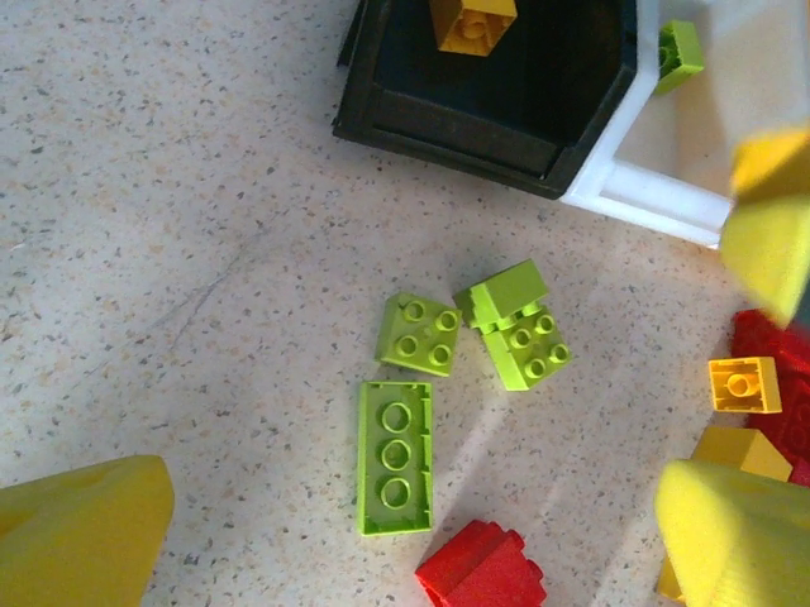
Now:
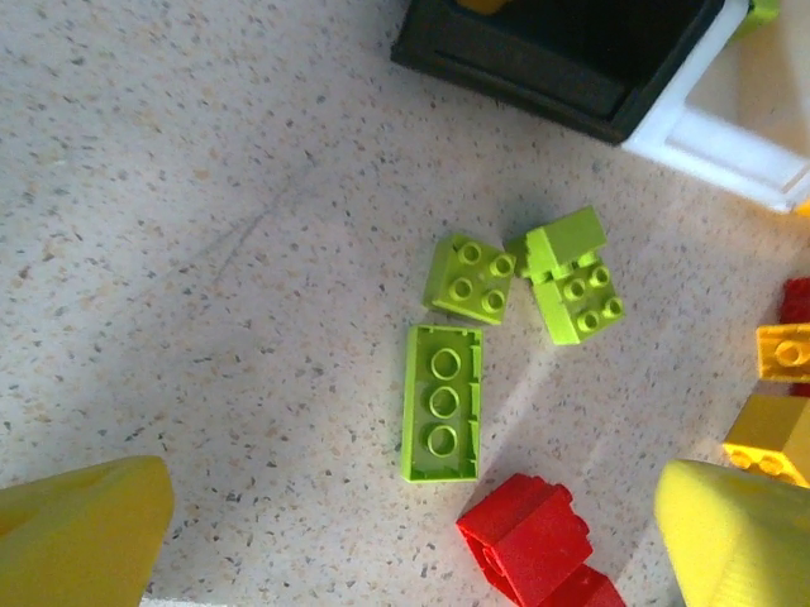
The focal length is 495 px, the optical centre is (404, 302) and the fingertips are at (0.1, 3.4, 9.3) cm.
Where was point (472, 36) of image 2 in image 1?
[408, 109]
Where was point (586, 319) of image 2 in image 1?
[533, 366]
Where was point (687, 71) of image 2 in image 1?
[614, 128]
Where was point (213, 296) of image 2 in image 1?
[168, 364]
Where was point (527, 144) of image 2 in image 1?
[473, 200]
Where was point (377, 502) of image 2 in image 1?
[335, 557]
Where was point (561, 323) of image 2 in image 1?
[510, 370]
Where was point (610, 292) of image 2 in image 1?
[555, 339]
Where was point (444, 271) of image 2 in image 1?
[392, 329]
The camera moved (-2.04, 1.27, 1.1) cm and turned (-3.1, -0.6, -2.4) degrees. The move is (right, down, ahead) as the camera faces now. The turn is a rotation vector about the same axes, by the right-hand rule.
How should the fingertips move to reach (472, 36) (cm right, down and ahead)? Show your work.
In image 1: (408, 109)
Lens distortion: small
With the camera's turn undone = (408, 109) rotated by (3.1, 0.6, 2.4) degrees = (422, 78)
Disparity in x = 422 - 472 = -50 px
Pixels from centre = 422 - 404 = 18 px
Depth = (focal length * move right - pixels from centre * move ahead) / disparity = (495 * (-2.04) - 18 * 1.1) / (-50) = (-1009.8 - 19.8) / (-50) = -1029.6 / (-50) = 20.6 cm
Right of the camera = (x - centre x) * depth / focal length = (472 - 404) * 20.6 / 495 = 2.8 cm
Down from the camera = (y - centre y) * depth / focal length = (36 - 302) * 20.6 / 495 = -11.1 cm
From the fingertips = (right, down, depth) - fingertips = (2.8, -11.1, 20.6) - (0.1, 3.4, 9.3) = (2.7, -14.5, 11.3) cm
Would the fingertips close on that exact spot? no
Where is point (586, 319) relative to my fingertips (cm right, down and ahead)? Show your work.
In image 1: (533, 366)
Lens distortion: small
With the camera's turn undone = (533, 366) rotated by (3.1, 0.6, 2.4) degrees = (536, 345)
Disparity in x = 536 - 586 = -50 px
Pixels from centre = 536 - 404 = 132 px
Depth = (focal length * move right - pixels from centre * move ahead) / disparity = (495 * (-2.04) - 132 * 1.1) / (-50) = (-1009.8 - 145.2) / (-50) = -1155 / (-50) = 23.1 cm
Right of the camera = (x - centre x) * depth / focal length = (586 - 404) * 23.1 / 495 = 8.5 cm
Down from the camera = (y - centre y) * depth / focal length = (319 - 302) * 23.1 / 495 = 0.8 cm
From the fingertips = (right, down, depth) - fingertips = (8.5, 0.8, 23.1) - (0.1, 3.4, 9.3) = (8.4, -2.6, 13.8) cm
Would the fingertips close on that exact spot? no
